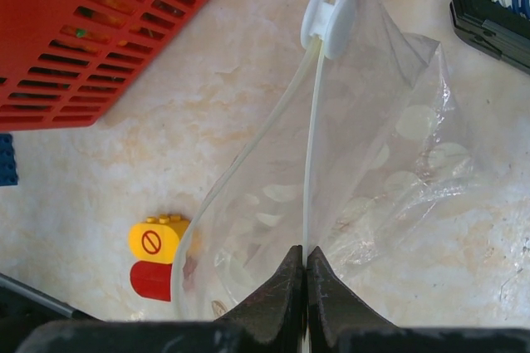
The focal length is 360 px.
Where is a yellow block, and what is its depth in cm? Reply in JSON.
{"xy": [155, 236], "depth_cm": 34.6}
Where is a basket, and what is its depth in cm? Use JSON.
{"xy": [57, 53], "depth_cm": 26.8}
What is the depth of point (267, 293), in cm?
9.3
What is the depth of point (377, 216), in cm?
30.1
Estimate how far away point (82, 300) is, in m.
0.433
